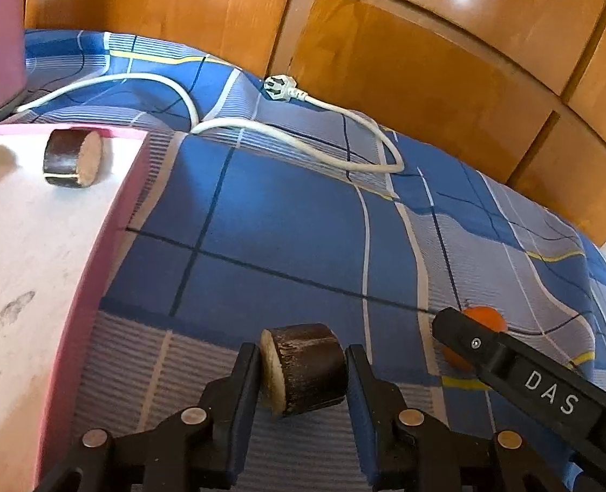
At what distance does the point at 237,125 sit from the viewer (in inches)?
8.38

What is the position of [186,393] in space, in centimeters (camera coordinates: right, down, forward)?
(-4.5, 5.6, 11.3)

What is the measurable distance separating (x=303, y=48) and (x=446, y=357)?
34.6 centimetres

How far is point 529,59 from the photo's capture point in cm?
31.0

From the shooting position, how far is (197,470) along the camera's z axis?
0.059 m

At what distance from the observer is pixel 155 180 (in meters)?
0.190

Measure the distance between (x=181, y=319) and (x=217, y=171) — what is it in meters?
0.102

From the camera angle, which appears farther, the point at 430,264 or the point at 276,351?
the point at 430,264

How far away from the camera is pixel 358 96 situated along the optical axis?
37.4cm

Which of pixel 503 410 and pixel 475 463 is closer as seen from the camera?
pixel 475 463

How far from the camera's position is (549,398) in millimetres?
71

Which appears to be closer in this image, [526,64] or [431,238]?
[431,238]

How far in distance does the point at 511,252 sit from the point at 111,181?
34.6 centimetres

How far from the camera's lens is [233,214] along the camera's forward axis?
7.47 inches

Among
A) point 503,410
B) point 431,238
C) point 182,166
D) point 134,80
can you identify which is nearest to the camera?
point 503,410

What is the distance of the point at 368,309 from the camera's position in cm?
17.6

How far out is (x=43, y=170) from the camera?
138 millimetres

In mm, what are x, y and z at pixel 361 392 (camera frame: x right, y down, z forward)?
(17, 41, 87)

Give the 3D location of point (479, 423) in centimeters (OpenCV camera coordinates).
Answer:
(9.6, 9.4, 14.2)

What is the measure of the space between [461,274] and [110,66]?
0.421 metres

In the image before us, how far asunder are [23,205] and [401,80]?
0.395 m

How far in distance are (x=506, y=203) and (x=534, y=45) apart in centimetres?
22.7

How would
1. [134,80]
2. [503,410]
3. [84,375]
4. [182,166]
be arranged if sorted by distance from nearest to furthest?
[84,375], [503,410], [182,166], [134,80]
